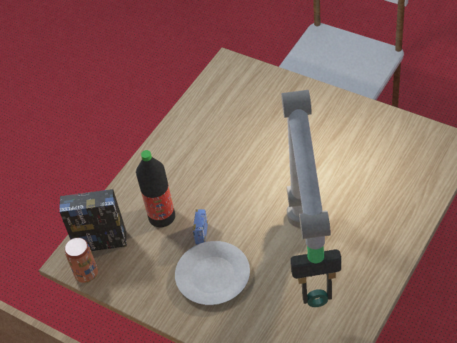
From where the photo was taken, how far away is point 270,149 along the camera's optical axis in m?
3.091

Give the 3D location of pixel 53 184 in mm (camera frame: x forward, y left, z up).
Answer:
(4170, 795, -60)

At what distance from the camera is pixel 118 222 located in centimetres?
279.6

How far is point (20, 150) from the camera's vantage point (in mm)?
4324

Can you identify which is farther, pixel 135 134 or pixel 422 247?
pixel 135 134

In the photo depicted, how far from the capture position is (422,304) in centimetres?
359.7

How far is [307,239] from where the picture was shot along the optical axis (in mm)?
2366

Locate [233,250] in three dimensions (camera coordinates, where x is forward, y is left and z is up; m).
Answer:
(2.827, -0.016, -0.243)

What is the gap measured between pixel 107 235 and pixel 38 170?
4.899 ft

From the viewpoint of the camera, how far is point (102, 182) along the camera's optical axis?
4.150 metres

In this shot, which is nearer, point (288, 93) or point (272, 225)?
point (288, 93)

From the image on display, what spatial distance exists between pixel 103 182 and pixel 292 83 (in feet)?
4.040

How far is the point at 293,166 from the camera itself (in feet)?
8.626

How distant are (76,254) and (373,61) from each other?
5.521 ft

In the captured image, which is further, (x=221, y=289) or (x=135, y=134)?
(x=135, y=134)

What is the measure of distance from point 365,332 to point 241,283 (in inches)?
15.49

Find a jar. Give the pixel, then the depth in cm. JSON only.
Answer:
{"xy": [81, 260], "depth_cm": 272.7}

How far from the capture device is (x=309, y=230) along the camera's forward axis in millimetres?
2313
